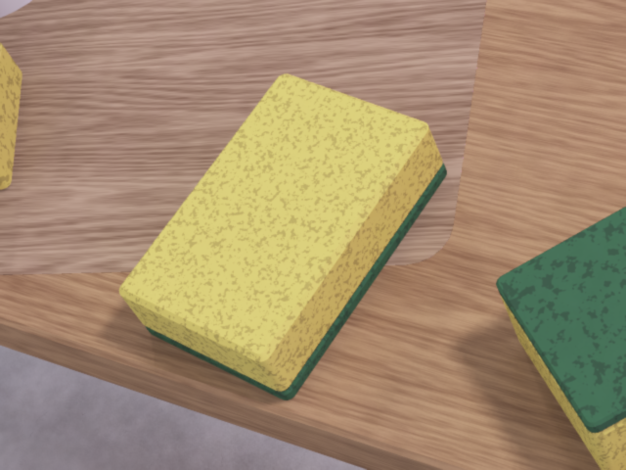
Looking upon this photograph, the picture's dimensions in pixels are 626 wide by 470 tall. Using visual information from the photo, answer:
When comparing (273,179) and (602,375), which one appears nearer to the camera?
(602,375)

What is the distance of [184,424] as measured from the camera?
1.431m

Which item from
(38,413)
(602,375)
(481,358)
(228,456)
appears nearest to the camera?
(602,375)

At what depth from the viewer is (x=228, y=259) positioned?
57.5cm

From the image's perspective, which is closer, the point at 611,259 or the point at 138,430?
the point at 611,259

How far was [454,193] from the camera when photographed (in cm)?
59.9

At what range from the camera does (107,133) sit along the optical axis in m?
0.674

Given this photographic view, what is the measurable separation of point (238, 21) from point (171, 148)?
0.227ft

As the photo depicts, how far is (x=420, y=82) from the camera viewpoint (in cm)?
63.5

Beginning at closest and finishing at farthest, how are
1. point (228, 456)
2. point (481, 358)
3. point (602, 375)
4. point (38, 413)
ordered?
1. point (602, 375)
2. point (481, 358)
3. point (228, 456)
4. point (38, 413)

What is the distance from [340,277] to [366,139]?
0.179 feet

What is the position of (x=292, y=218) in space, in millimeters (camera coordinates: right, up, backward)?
(-7, 6, -576)

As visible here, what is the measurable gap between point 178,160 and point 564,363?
0.216 m

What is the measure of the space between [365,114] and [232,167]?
0.177 ft

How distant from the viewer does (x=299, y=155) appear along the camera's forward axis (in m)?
0.592

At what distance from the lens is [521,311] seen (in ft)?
1.690

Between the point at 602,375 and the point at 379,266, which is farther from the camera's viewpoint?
the point at 379,266

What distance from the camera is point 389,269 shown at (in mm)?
589

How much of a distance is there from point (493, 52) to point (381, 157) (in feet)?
0.274

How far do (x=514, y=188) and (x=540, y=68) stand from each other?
0.057m

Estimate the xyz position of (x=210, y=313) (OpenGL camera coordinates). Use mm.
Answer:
(-36, -28, -564)

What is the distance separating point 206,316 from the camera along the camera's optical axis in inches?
22.18

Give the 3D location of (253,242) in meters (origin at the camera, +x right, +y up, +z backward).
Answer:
(-0.021, -0.003, -0.576)
